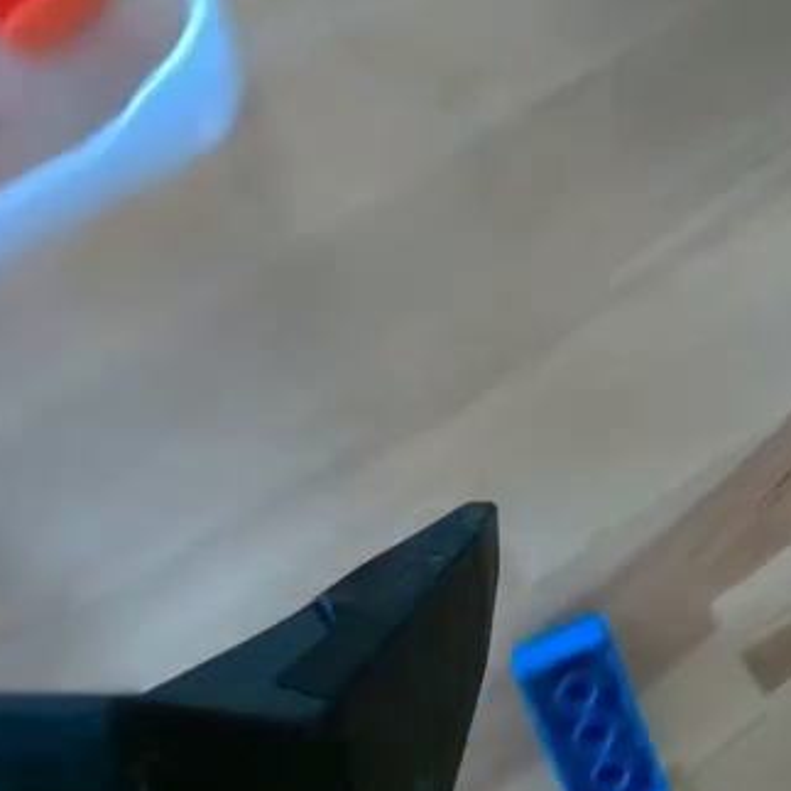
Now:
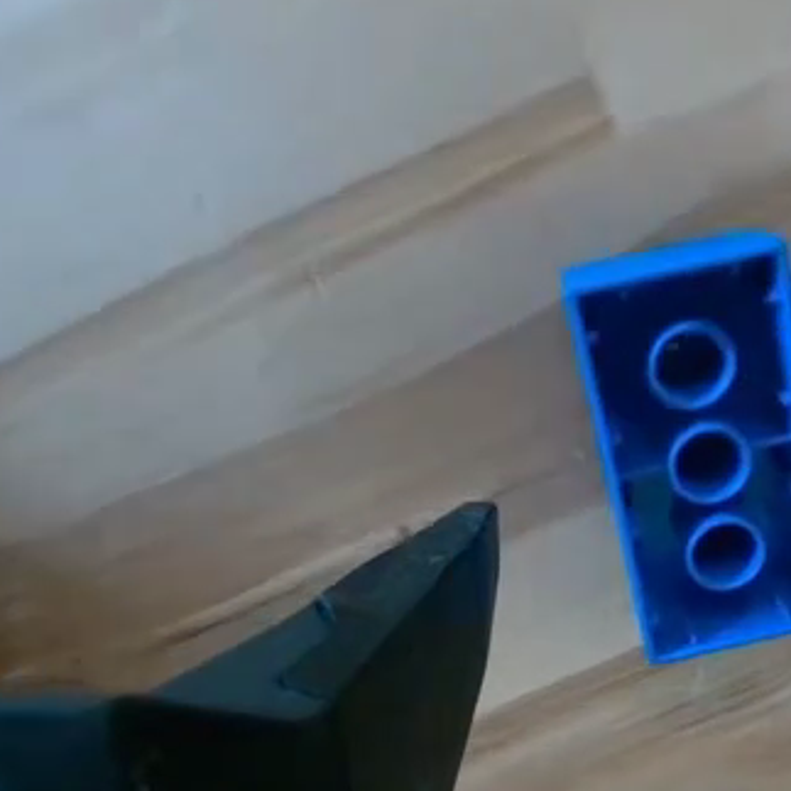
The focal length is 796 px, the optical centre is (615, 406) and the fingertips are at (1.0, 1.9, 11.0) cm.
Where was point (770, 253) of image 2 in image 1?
[599, 641]
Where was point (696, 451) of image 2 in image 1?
[586, 734]
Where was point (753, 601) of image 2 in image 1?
out of view
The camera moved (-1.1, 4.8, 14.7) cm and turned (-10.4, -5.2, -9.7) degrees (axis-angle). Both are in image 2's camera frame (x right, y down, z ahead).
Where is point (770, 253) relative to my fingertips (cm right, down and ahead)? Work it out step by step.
Match in image 1: (599, 641)
Lens distortion: small
With the camera's turn undone = (599, 641) rotated by (10.4, 5.2, 9.7) degrees = (644, 491)
Parallax in y = 491 − 253 = 238 px
Pixels from centre = 491 − 406 = 85 px
Depth = (focal length × move down − pixels from centre × move ahead) ÷ parallax = (796 × 4.8 − 85 × 14.7) ÷ 238 = (3820.8 − 1249.5) ÷ 238 = 2571.3 ÷ 238 = 10.8 cm
Right of the camera = (x − centre x) × depth ÷ focal length = (770 − 615) × 10.8 ÷ 796 = 2.1 cm
Down from the camera = (y − centre y) × depth ÷ focal length = (253 − 406) × 10.8 ÷ 796 = -2.1 cm
Offset = (right, down, depth) − fingertips = (2.1, -2.1, 10.8) − (1.0, 1.9, 11.0) = (1.1, -4.0, -0.2) cm
Between the fingers? no
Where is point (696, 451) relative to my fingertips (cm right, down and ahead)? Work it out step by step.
Match in image 1: (586, 734)
Lens distortion: small
With the camera's turn undone = (586, 734) rotated by (10.4, 5.2, 9.7) degrees = (618, 572)
Parallax in y = 572 − 451 = 121 px
Pixels from centre = 572 − 406 = 166 px
Depth = (focal length × move down − pixels from centre × move ahead) ÷ parallax = (796 × 4.8 − 166 × 14.7) ÷ 121 = (3820.8 − 2440.2) ÷ 121 = 1380.6 ÷ 121 = 11.4 cm
Right of the camera = (x − centre x) × depth ÷ focal length = (696 − 615) × 11.4 ÷ 796 = 1.2 cm
Down from the camera = (y − centre y) × depth ÷ focal length = (451 − 406) × 11.4 ÷ 796 = 0.6 cm
Offset = (right, down, depth) − fingertips = (1.2, 0.6, 11.4) − (1.0, 1.9, 11.0) = (0.2, -1.3, 0.4) cm
Between the fingers? maybe
